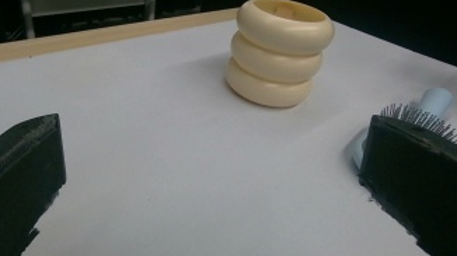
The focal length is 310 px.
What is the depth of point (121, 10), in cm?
212.1
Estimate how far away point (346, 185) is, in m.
0.262
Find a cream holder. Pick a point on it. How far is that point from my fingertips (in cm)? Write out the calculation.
Where the fingertips would meet: pixel (211, 125), depth ≈ 11.4 cm
Cream holder: pixel (282, 38), depth ≈ 29.3 cm
Forward = object depth - fingertip depth = 29.3 - 11.4 = 17.9 cm
Right of the fingertips ≈ 8.4 cm
Down from the fingertips ≈ -7.2 cm
Straight-line distance = sqrt(forward^2 + right^2 + down^2) = sqrt(17.9^2 + 8.4^2 + (-7.2)^2) = 21.0 cm
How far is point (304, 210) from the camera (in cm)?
23.4
